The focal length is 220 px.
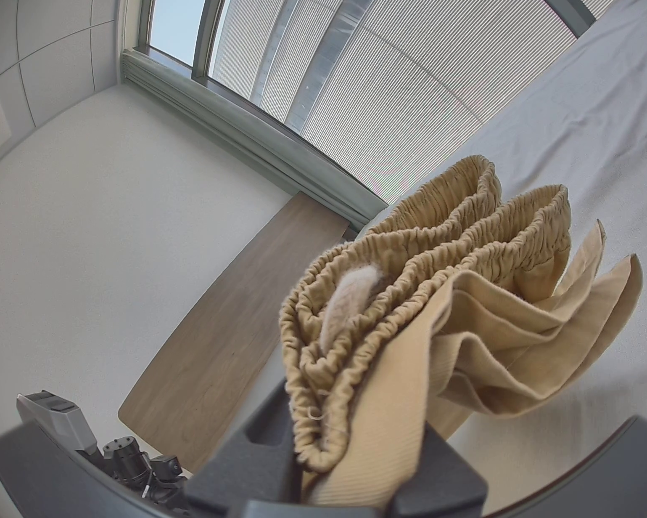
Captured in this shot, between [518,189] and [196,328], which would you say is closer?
[518,189]

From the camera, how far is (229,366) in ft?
2.65

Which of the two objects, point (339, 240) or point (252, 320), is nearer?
point (252, 320)

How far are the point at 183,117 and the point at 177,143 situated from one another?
26.0 centimetres

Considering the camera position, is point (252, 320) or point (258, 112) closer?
point (252, 320)

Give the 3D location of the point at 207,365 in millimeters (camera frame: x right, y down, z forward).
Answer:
(-470, 430, 779)

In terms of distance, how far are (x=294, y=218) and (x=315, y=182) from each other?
0.797ft

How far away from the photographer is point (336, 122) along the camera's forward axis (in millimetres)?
1070

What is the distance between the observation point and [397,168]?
109.8cm

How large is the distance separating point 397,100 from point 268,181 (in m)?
0.94

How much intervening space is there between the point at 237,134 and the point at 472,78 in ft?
4.27

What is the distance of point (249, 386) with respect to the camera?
0.80 metres

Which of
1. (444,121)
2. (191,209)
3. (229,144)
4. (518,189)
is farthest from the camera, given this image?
(229,144)

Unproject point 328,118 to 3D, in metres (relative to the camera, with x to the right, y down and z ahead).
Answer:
(0.022, -0.777, 1.079)

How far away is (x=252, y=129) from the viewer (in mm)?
1128

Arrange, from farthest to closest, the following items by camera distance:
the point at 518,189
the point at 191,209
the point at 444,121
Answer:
the point at 191,209
the point at 444,121
the point at 518,189

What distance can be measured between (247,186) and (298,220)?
416 millimetres

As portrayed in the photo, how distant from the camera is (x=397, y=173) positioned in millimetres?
1119

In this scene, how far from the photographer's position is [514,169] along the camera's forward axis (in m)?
0.36

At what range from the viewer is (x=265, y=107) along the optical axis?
119.5 centimetres

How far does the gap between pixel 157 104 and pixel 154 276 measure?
145.0 centimetres

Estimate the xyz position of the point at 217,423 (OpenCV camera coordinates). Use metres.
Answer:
(-0.416, 0.640, 0.692)

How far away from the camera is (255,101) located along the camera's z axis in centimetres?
119.1
